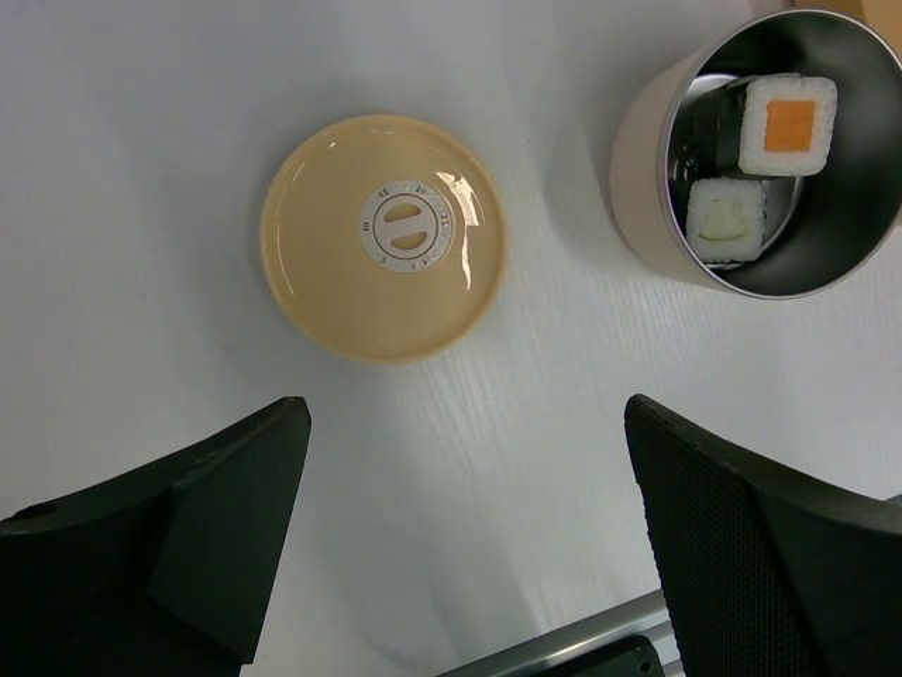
Prompt: What's the round tan dish at x=384, y=232's width?
Response: Probably around 4.5 in.

